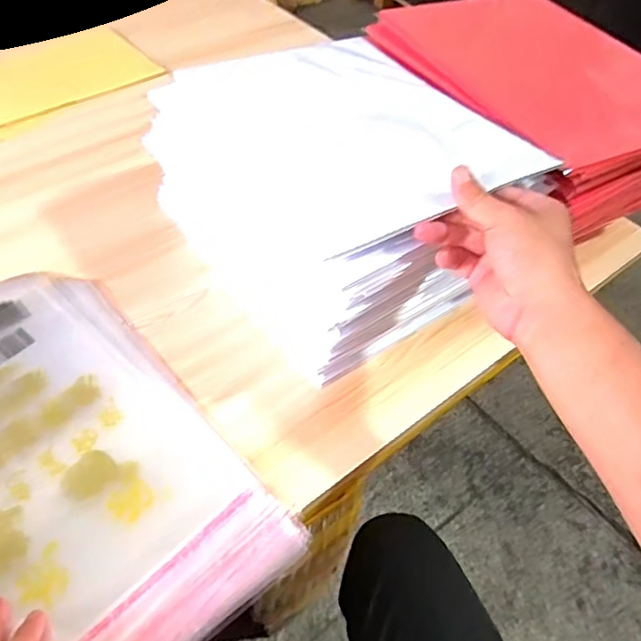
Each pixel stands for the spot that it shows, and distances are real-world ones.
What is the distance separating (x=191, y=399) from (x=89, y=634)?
18.5cm

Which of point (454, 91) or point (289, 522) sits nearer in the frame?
point (289, 522)

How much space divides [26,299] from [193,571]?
0.303 metres

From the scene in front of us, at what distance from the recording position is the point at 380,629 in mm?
565

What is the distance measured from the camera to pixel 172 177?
56.6 centimetres

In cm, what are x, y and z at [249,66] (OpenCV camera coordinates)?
(-7.1, -25.1, 57.4)

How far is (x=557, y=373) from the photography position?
360 millimetres

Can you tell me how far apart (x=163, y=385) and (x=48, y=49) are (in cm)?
64.6

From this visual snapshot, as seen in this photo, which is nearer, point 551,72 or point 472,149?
point 472,149

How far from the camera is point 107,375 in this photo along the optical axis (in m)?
0.499

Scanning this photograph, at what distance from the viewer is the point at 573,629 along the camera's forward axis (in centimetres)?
114.4

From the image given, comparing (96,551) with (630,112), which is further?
(630,112)

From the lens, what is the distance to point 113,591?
1.289ft

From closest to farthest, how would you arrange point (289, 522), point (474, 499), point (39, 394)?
1. point (289, 522)
2. point (39, 394)
3. point (474, 499)

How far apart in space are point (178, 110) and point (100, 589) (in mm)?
400

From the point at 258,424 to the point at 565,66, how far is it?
58.1 cm

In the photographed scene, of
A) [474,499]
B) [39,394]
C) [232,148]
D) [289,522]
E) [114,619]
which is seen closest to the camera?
[114,619]

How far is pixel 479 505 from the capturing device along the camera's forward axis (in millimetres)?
1267

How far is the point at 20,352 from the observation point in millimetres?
509

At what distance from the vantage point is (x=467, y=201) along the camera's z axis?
0.400 m

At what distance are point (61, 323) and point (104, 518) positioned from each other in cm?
19.5

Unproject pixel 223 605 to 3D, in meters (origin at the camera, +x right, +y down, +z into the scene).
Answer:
(-0.066, 0.193, 0.393)

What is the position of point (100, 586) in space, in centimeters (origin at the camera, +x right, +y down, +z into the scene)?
(-14.9, 18.0, 39.4)
